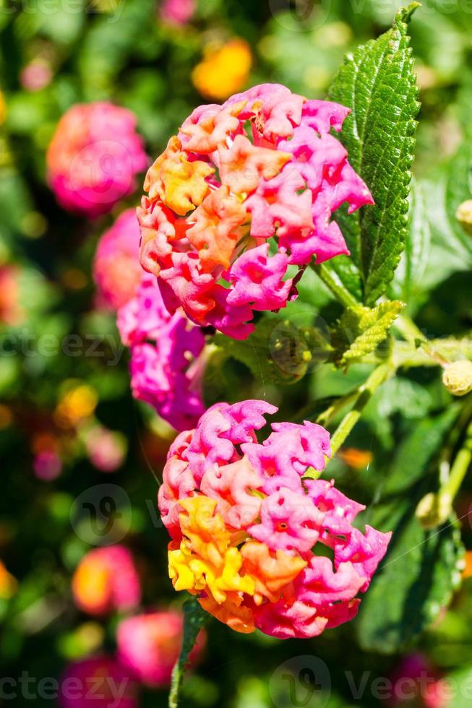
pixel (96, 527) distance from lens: 30.5 centimeters
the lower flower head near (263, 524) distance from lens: 13.6 centimeters
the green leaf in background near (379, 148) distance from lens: 14.9 centimeters
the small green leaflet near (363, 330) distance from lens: 15.3 centimeters
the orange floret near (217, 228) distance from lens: 13.9 centimeters
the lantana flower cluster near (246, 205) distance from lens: 13.8 centimeters
